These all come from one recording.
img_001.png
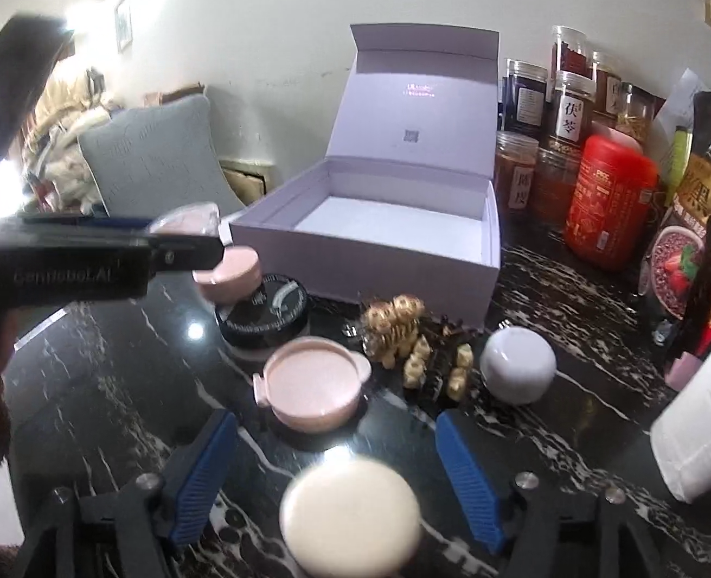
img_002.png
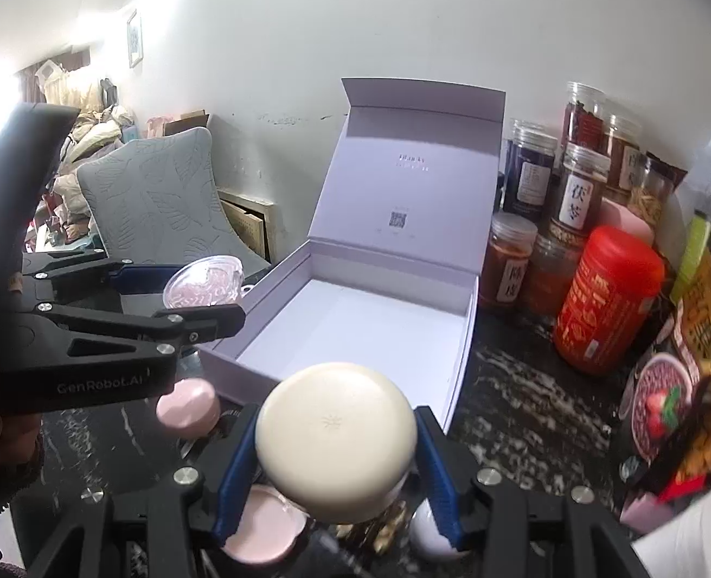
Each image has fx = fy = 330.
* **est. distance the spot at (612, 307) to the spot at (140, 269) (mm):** 406
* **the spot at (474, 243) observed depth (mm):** 377
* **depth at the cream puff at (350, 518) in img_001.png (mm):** 90
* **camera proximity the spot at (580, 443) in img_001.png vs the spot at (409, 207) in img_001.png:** spot at (580, 443) in img_001.png
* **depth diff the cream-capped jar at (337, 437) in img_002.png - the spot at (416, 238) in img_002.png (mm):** -302
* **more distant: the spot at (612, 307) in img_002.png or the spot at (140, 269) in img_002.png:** spot at (612, 307) in img_002.png
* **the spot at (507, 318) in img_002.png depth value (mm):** 404
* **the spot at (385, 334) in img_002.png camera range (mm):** 369
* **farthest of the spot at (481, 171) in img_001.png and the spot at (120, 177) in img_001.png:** spot at (120, 177) in img_001.png
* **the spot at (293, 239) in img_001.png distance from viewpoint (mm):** 260
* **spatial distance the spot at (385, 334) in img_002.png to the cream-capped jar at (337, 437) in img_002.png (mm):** 278
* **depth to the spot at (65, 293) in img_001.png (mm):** 72
